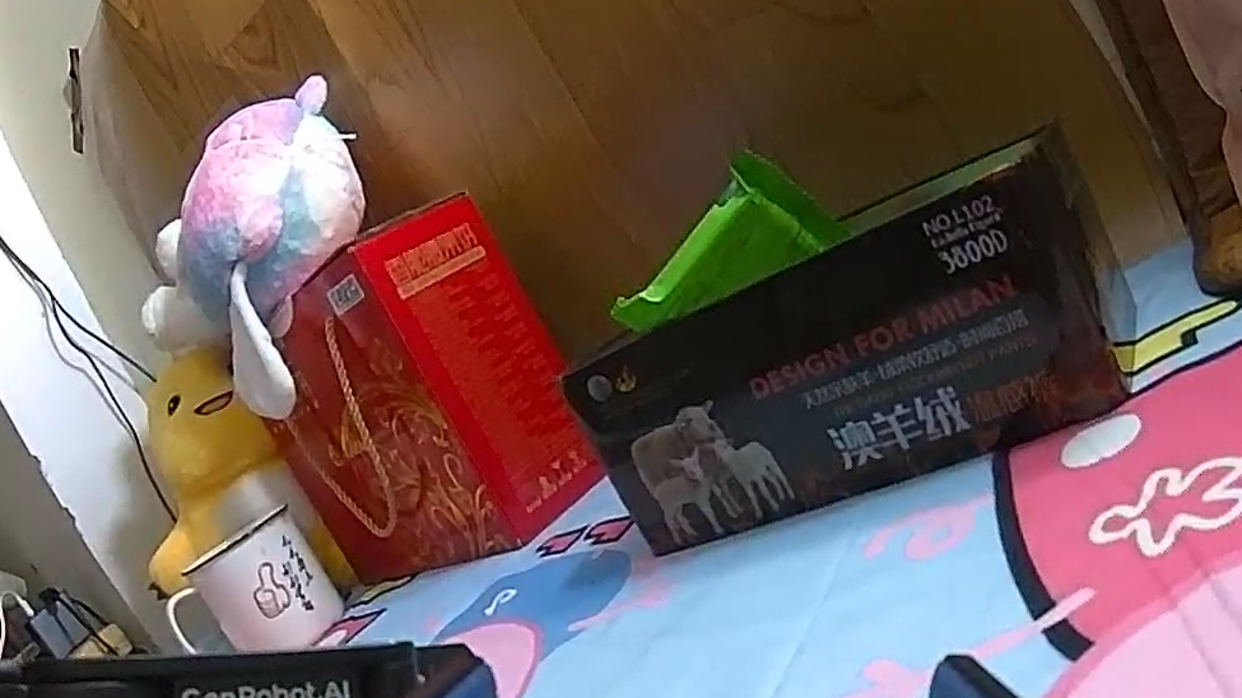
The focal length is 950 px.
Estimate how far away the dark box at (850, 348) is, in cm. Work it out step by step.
True size ~ 7.8 cm
Endpoints: (811, 258), (906, 478)
Size in the image = sqrt((906 - 811)**2 + (478 - 258)**2) = 240 px
Distance = focal length * true size / size in the image = 950 * 7.8 / 240 = 30.9 cm
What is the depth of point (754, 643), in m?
0.261
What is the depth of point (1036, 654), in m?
0.187
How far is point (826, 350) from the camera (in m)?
0.301
